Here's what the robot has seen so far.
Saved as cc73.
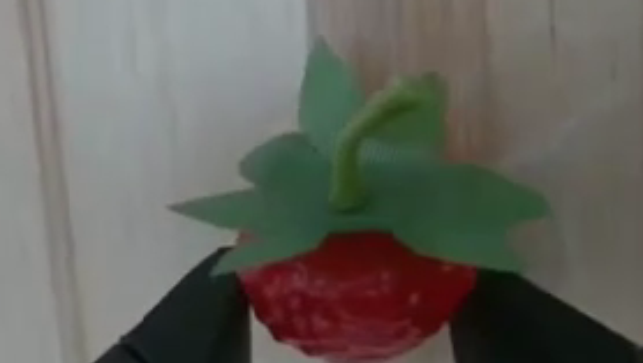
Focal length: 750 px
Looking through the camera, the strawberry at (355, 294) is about 4in away.
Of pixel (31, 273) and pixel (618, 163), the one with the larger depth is pixel (31, 273).
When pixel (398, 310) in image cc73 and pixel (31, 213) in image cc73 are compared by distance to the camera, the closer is pixel (398, 310) in image cc73.
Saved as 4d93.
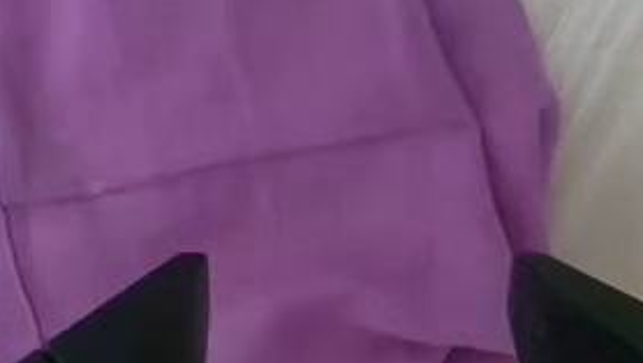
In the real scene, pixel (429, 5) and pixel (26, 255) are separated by 4in, point to point.
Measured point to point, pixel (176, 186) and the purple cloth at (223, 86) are 1in apart.
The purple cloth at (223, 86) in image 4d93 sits 6in from the camera.
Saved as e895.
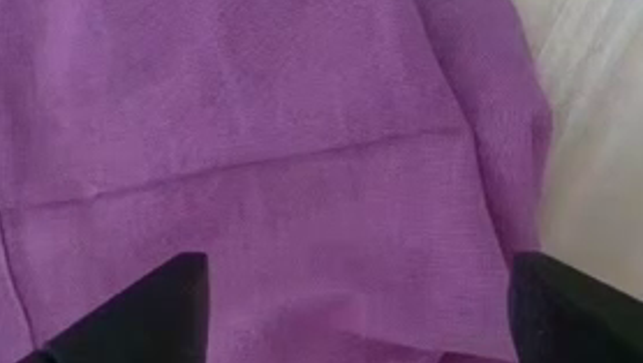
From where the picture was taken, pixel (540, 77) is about 7in away.
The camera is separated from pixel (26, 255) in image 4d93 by 7in.
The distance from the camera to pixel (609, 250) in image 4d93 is 7in.
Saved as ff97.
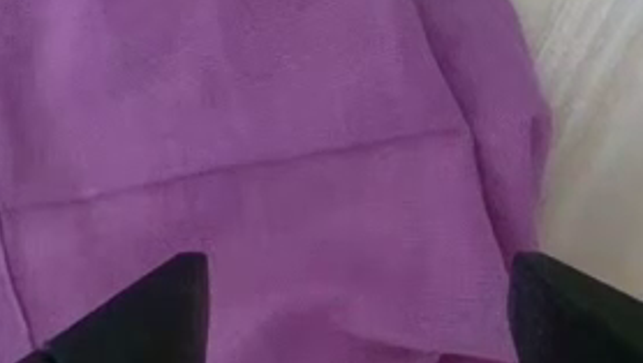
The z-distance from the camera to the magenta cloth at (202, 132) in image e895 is 6in.
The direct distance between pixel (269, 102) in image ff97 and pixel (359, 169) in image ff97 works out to 1in.
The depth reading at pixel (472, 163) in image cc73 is 4in.
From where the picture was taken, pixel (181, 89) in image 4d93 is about 6in away.
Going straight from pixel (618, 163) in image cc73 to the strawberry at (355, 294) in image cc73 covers 2in.
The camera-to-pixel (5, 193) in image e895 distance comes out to 7in.
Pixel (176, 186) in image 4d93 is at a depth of 7in.
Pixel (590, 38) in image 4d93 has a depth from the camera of 7in.
